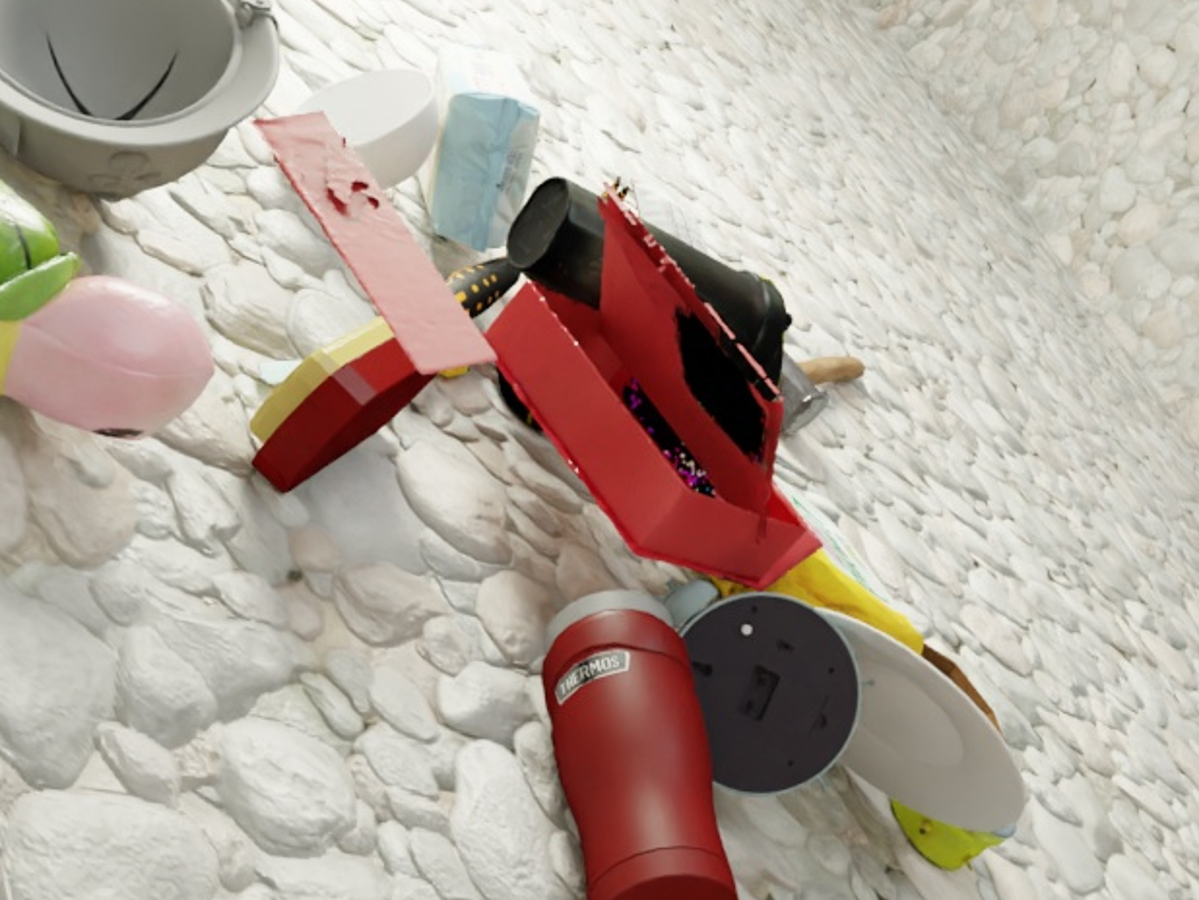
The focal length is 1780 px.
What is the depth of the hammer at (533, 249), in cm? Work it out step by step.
Opposite edges: (447, 277), (599, 277)
Real size across the view ≈ 10.9 cm
Apparent size = 599 - 447 = 152 px
Distance from the camera = focal length * real size / apparent size = 1780 * 10.9 / 152 = 127.6 cm
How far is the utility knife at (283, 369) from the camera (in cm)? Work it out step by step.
Opposite edges: (255, 372), (467, 372)
Real size across the view ≈ 13.4 cm
Apparent size = 467 - 255 = 212 px
Distance from the camera = focal length * real size / apparent size = 1780 * 13.4 / 212 = 112.5 cm
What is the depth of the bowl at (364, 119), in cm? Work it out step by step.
Opposite edges: (321, 89), (414, 176)
Real size across the view ≈ 8.9 cm
Apparent size = sqrt((414 - 321)^2 + (176 - 89)^2) = 127 px
Distance from the camera = focal length * real size / apparent size = 1780 * 8.9 / 127 = 124.7 cm
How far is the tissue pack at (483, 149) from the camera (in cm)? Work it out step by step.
Opposite edges: (493, 51), (476, 251)
Real size across the view ≈ 15.0 cm
Apparent size = sqrt((493 - 476)^2 + (251 - 51)^2) = 201 px
Distance from the camera = focal length * real size / apparent size = 1780 * 15.0 / 201 = 132.8 cm
